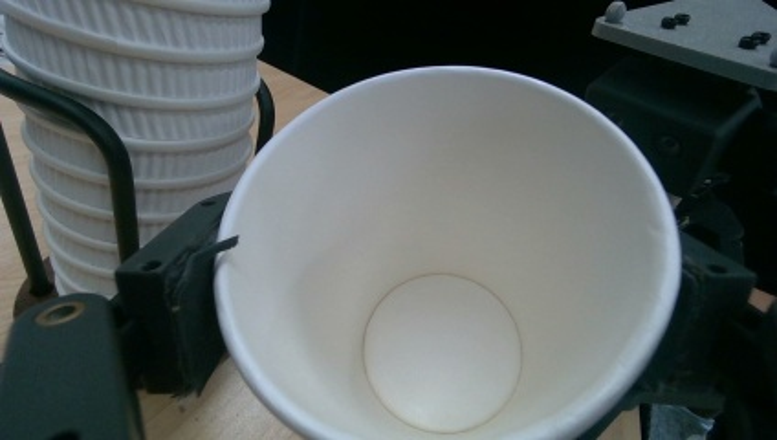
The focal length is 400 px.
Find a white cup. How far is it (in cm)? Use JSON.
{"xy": [422, 164], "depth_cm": 9.5}
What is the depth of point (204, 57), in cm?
12.2
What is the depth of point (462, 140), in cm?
9.1
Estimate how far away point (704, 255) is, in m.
0.065
